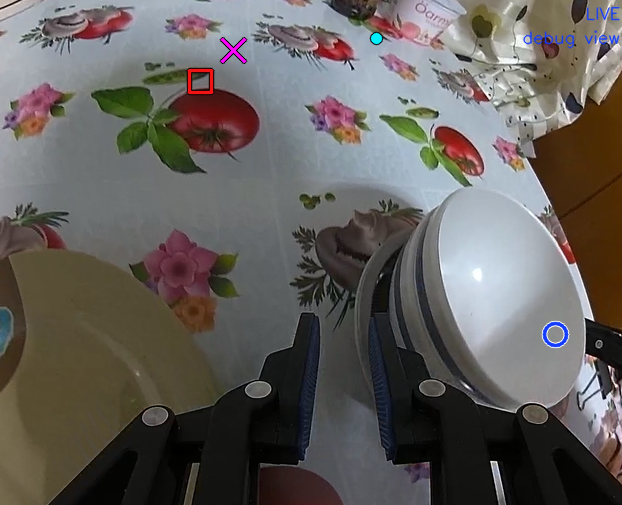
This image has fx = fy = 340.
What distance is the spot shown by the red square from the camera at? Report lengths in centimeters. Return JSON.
{"result_cm": 23}
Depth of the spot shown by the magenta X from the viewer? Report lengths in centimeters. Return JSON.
{"result_cm": 26}
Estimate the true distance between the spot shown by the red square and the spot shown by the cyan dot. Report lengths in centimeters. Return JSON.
{"result_cm": 27}
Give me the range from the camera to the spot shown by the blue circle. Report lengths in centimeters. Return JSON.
{"result_cm": 13}
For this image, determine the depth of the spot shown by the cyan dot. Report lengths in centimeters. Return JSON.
{"result_cm": 38}
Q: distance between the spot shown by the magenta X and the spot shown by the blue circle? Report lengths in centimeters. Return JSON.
{"result_cm": 32}
